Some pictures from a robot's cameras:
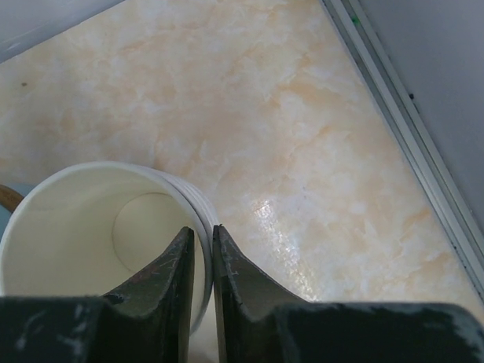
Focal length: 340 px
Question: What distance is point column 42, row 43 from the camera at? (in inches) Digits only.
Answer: 12.4

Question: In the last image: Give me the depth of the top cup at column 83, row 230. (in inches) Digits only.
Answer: 7.0

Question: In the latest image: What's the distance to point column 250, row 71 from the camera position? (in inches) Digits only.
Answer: 13.6

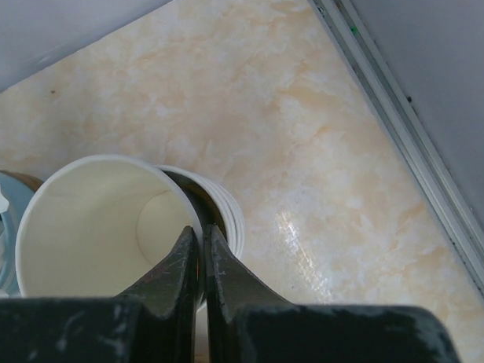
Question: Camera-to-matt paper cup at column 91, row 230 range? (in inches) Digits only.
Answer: 7.0

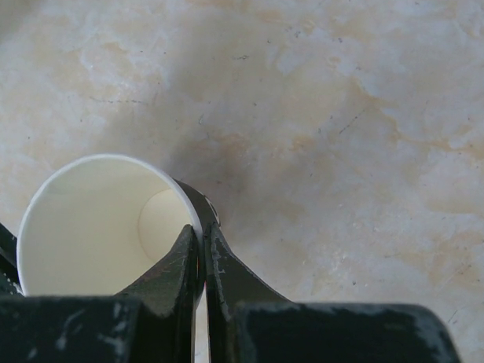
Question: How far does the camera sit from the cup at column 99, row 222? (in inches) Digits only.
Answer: 7.1

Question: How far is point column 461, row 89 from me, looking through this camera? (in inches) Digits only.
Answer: 8.9

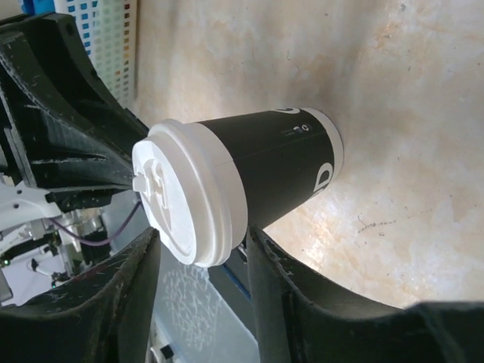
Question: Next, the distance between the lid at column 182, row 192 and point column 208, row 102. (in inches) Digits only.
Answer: 8.1

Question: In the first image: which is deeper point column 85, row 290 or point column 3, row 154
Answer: point column 3, row 154

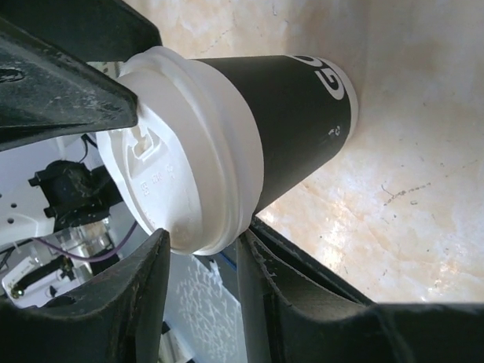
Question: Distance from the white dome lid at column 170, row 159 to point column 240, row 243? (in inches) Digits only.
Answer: 1.9

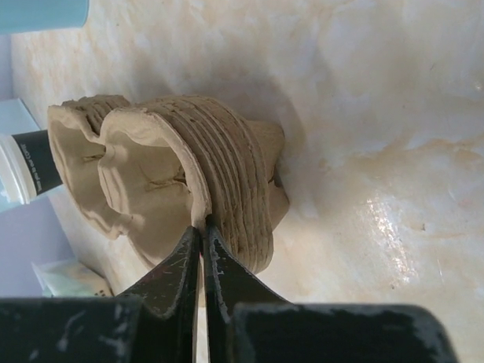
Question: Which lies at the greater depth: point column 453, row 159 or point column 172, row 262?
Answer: point column 453, row 159

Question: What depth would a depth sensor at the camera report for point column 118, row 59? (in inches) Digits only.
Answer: 12.4

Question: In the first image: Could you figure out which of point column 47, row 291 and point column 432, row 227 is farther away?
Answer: point column 432, row 227

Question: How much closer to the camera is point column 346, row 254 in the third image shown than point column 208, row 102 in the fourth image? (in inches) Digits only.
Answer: 4.2

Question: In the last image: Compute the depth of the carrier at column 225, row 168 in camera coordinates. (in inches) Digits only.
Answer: 5.8

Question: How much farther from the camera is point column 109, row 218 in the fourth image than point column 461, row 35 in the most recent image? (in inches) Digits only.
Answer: 31.6

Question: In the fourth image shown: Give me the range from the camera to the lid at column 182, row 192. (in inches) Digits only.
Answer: 6.4

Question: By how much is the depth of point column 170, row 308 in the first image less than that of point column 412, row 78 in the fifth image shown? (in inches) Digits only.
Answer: 3.7

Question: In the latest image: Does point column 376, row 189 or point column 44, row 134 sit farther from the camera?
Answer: point column 44, row 134

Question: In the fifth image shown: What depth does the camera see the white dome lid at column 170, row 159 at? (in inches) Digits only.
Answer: 4.6

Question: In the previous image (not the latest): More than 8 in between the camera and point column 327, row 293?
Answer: no

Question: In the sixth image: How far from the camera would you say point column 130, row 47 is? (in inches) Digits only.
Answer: 11.5

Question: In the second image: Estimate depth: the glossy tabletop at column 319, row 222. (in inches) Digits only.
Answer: 14.8

